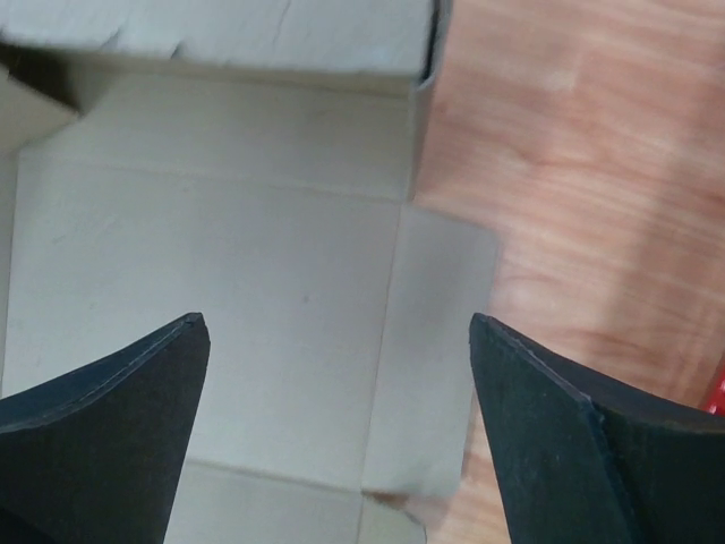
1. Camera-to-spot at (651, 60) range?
269 mm
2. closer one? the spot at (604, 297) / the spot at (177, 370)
The spot at (177, 370)
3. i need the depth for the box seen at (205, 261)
299 mm
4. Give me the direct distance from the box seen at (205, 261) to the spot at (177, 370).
189 mm
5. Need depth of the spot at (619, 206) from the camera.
278 mm
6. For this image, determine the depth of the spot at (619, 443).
72 mm
